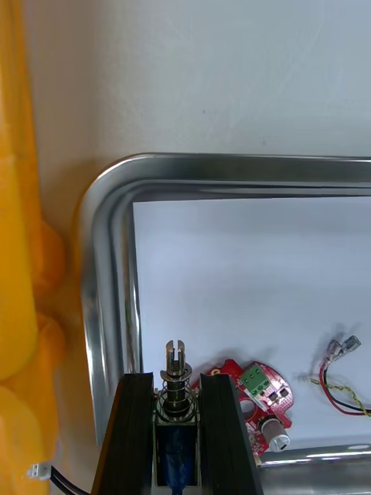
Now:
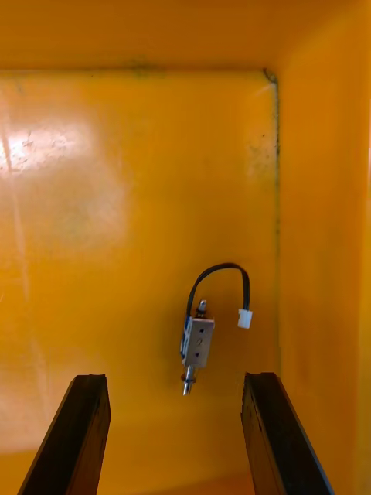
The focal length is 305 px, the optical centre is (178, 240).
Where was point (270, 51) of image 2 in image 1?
out of view
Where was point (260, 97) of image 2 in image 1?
out of view
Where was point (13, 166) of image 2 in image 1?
out of view
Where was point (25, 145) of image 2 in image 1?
out of view
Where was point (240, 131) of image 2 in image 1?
out of view
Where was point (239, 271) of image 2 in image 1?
out of view
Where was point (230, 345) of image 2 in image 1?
out of view
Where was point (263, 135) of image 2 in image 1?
out of view
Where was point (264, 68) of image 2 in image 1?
out of view
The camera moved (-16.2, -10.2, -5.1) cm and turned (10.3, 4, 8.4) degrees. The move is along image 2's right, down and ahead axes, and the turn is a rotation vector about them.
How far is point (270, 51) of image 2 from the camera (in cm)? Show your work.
Same point in image 1: out of view, so can't triangulate
Depth by eye: about 15.9 cm
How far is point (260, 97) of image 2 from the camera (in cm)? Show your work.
Same point in image 1: out of view, so can't triangulate
Depth by eye: about 17.7 cm
